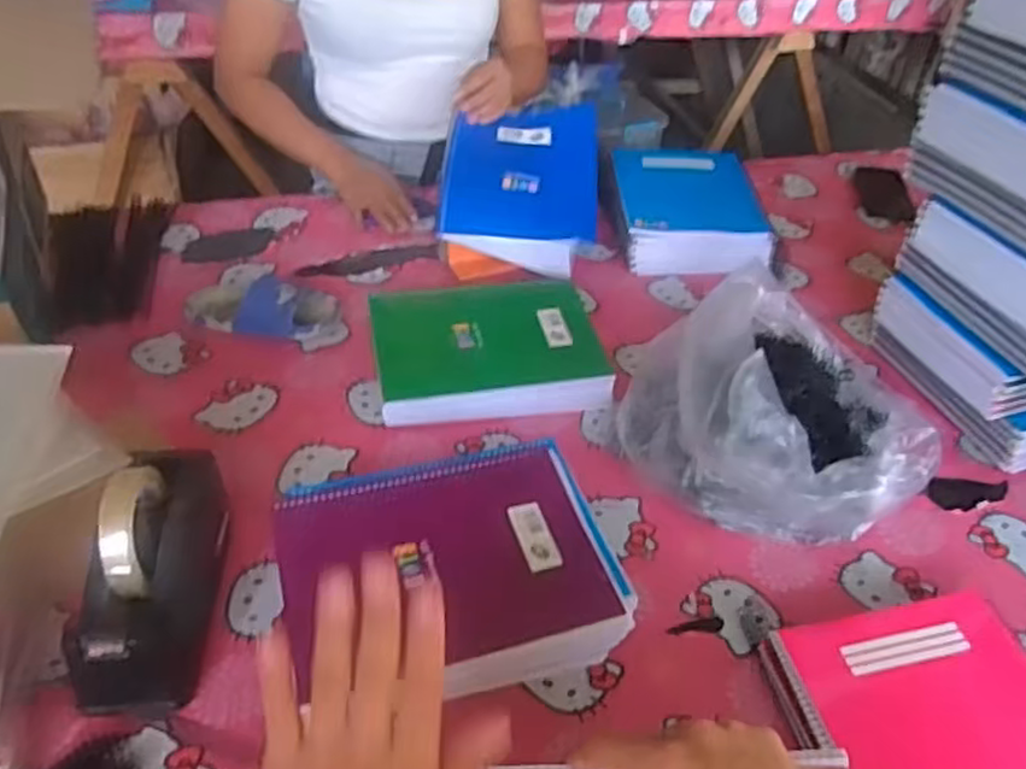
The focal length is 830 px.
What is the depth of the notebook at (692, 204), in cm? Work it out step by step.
Opposite edges: (612, 212), (765, 212)
Real size ≈ 22.5 cm
Size in pixels = 765 - 612 = 153 px
Depth = focal length · real size / size in pixels = 830 · 22.5 / 153 = 122.1 cm
